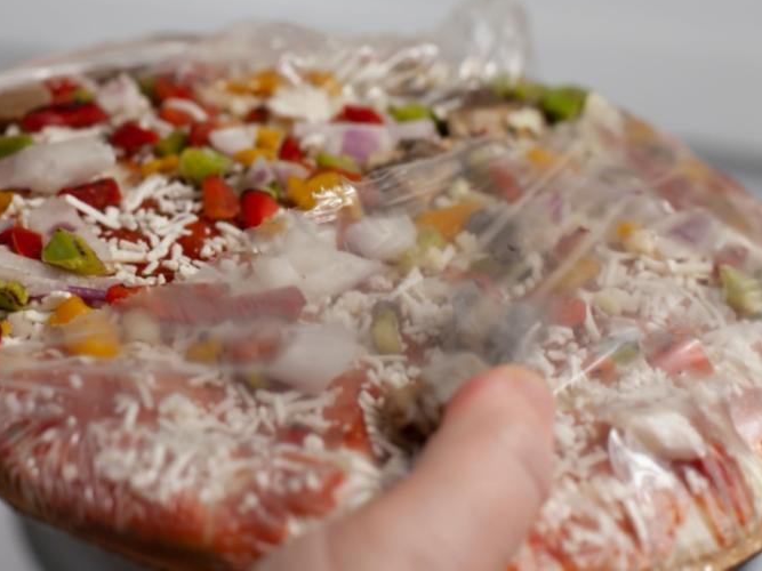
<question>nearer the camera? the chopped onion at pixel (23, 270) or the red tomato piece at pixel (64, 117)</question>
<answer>The nearer one is the chopped onion.</answer>
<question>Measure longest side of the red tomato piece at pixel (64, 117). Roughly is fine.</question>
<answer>2 centimetres.</answer>
